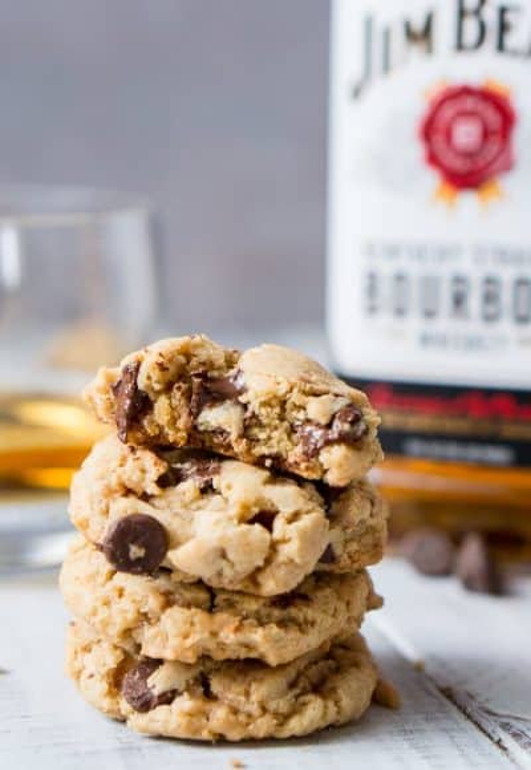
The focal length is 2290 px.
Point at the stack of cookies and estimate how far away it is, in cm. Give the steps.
Pixel: (225, 543)
Opposite edges: (225, 348), (225, 738)
Size in pixels = 738 - 348 = 390 px
True size ≈ 8.1 cm
Distance = focal length × true size / size in pixels = 2290 × 8.1 / 390 = 47.6 cm
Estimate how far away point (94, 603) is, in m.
0.48
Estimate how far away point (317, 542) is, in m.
0.47
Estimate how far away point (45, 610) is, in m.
0.57
